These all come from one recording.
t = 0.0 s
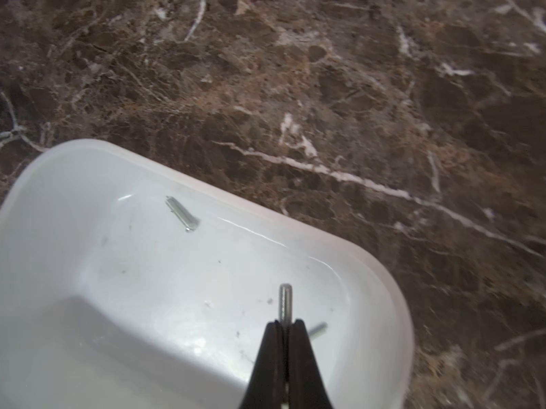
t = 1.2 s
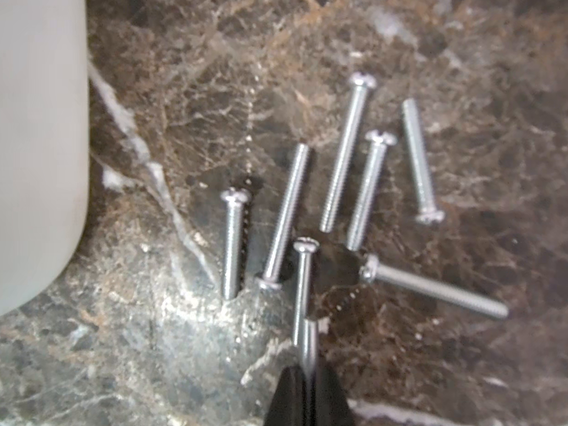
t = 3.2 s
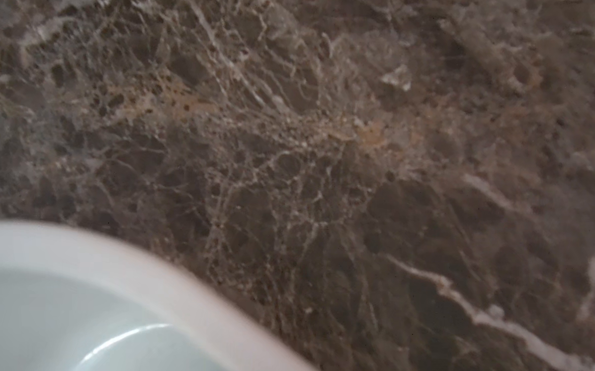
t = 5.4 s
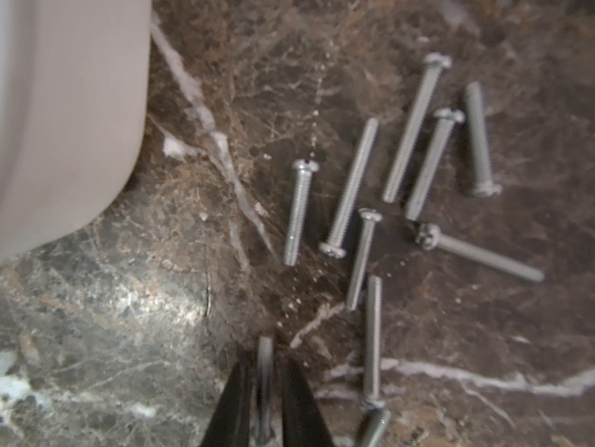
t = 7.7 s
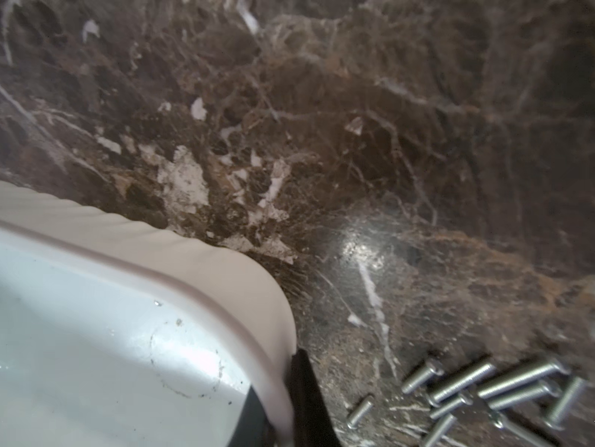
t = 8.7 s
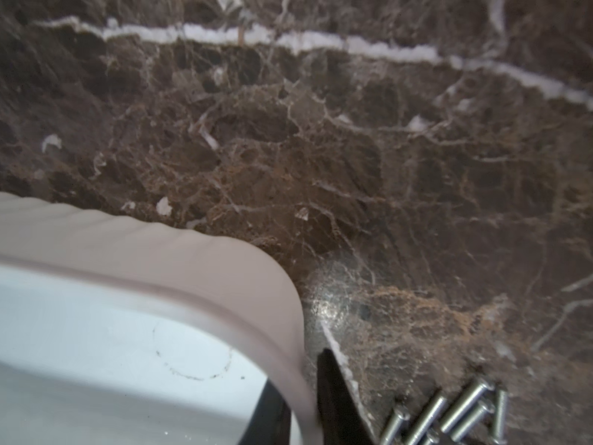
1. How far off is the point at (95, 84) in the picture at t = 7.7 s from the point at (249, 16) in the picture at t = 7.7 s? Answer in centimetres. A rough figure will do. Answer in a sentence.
Between the point at (249, 16) in the picture at t = 7.7 s and the point at (95, 84) in the picture at t = 7.7 s, the distance is 9 cm.
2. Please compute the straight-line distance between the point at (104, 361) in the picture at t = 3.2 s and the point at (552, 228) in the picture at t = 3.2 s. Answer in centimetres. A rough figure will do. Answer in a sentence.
The direct distance between the point at (104, 361) in the picture at t = 3.2 s and the point at (552, 228) in the picture at t = 3.2 s works out to 14 cm.
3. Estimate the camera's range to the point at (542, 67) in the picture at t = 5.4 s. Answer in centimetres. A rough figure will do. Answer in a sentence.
The distance between the camera and the point at (542, 67) in the picture at t = 5.4 s comes out to 10 cm.
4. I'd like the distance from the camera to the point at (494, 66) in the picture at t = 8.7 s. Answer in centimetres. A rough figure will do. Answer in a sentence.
The distance between the lens and the point at (494, 66) in the picture at t = 8.7 s is 10 cm.
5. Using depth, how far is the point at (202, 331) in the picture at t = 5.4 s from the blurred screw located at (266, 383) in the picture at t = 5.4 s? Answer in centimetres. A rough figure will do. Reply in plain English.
Straight-line distance, the point at (202, 331) in the picture at t = 5.4 s to the blurred screw located at (266, 383) in the picture at t = 5.4 s: 3 cm.
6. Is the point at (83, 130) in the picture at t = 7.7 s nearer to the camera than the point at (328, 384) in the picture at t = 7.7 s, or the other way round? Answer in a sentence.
Of the point at (328, 384) in the picture at t = 7.7 s and the point at (83, 130) in the picture at t = 7.7 s, the lower depth value goes to the point at (83, 130) in the picture at t = 7.7 s.
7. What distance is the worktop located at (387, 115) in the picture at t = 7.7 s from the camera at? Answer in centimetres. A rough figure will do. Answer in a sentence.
Looking through the camera, the worktop located at (387, 115) in the picture at t = 7.7 s is about 10 cm away.
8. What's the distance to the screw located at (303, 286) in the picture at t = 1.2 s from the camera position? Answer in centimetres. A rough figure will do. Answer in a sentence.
From the lens, the screw located at (303, 286) in the picture at t = 1.2 s is about 10 cm away.
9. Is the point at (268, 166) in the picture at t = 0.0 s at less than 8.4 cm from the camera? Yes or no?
No
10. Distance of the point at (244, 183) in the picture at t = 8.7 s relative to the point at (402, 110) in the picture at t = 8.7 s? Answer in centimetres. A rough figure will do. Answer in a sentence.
Going straight from the point at (402, 110) in the picture at t = 8.7 s to the point at (244, 183) in the picture at t = 8.7 s covers 8 cm.
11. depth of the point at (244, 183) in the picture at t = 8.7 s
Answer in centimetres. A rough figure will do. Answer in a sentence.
By my estimate, the point at (244, 183) in the picture at t = 8.7 s is 12 cm from the camera.
